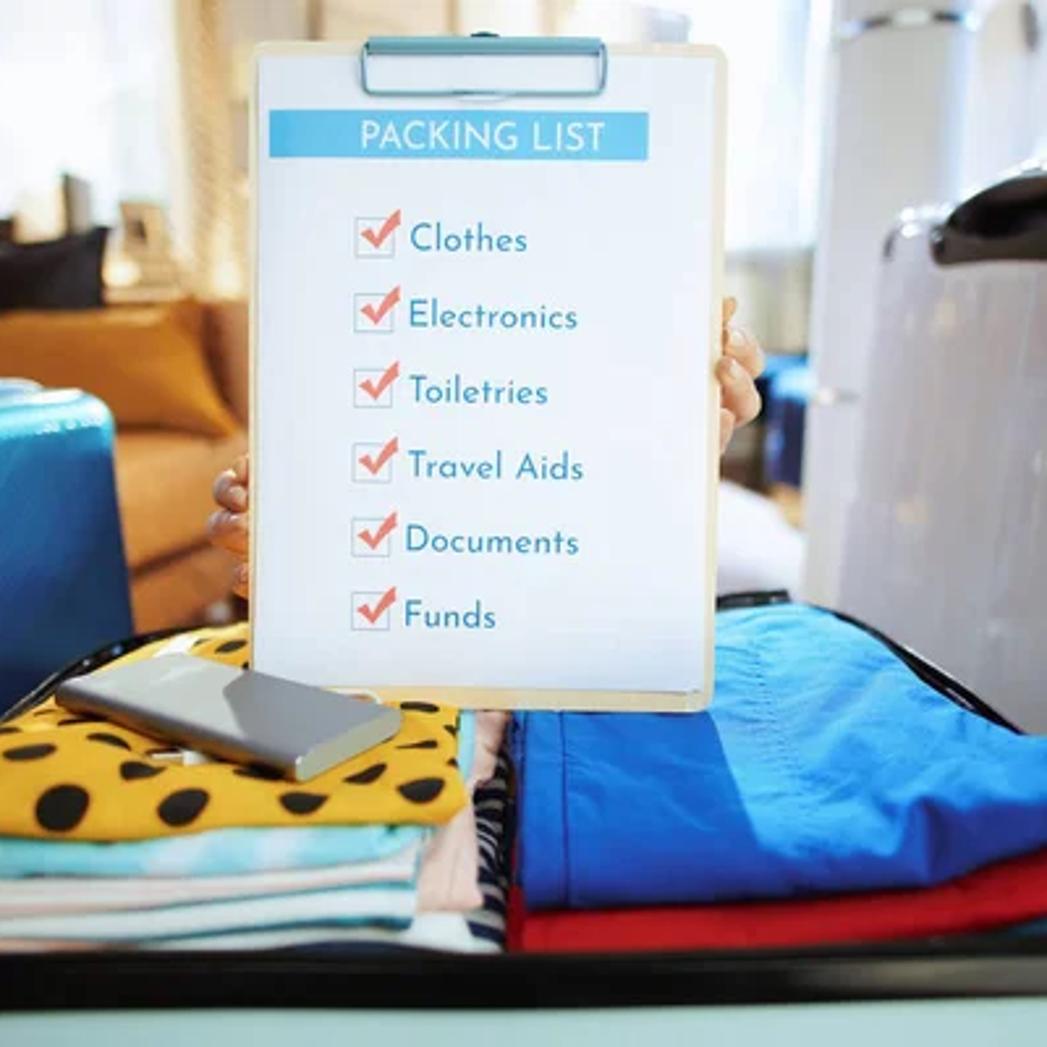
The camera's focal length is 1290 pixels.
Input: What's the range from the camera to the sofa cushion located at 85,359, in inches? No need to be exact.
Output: Its depth is about 74 inches.
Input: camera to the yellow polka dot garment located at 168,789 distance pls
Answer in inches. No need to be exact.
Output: Estimated at 19 inches.
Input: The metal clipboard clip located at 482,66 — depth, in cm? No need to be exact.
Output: It's roughly 61 centimetres from the lens.
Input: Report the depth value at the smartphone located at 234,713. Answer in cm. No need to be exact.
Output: About 56 centimetres from the camera.
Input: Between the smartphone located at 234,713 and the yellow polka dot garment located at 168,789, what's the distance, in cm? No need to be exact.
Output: About 7 centimetres.
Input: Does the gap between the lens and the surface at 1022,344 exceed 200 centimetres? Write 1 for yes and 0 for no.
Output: 0
